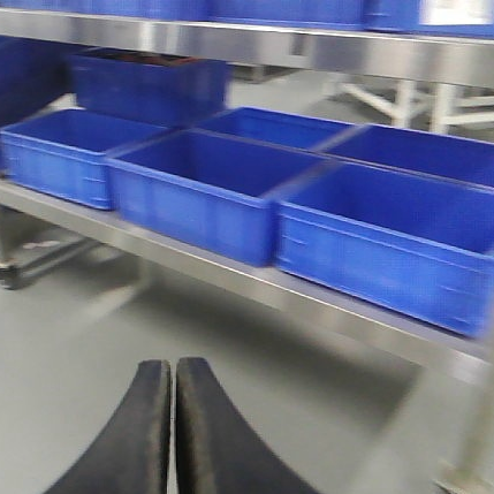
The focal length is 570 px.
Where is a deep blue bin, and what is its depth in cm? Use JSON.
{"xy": [166, 97], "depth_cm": 168.6}
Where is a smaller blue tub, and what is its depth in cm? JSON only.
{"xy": [283, 129], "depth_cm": 175.6}
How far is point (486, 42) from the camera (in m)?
0.786
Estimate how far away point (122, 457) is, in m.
0.079
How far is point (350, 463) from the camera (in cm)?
124.8
